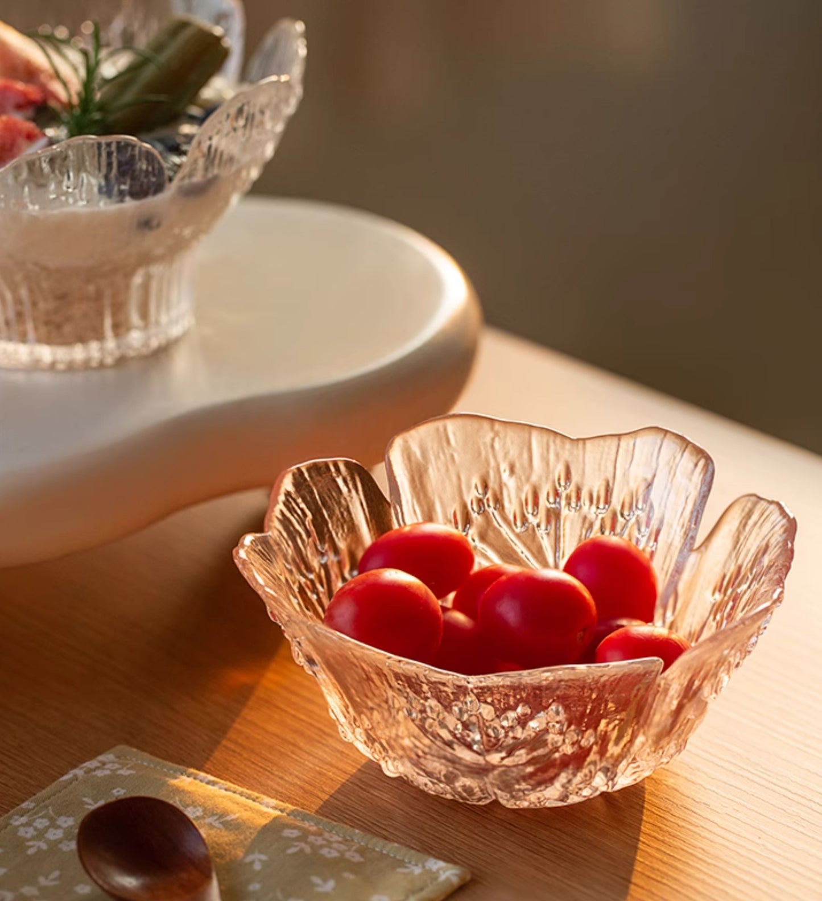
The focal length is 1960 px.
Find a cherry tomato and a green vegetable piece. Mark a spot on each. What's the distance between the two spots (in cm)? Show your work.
Cherry tomato: pixel (537, 618), depth ≈ 48.7 cm
Green vegetable piece: pixel (163, 77), depth ≈ 62.4 cm
Difference across the image ≈ 19.5 cm
Depth difference = 62.4 − 48.7 = 13.7 cm
Distance = √(difference across the image² + depth difference²) = √(19.5² + 13.7²) = 23.8 cm
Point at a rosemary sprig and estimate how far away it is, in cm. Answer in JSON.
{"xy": [89, 79], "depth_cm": 60.2}
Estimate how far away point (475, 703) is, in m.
0.465
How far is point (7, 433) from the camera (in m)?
0.561
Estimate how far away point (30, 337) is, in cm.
61.2
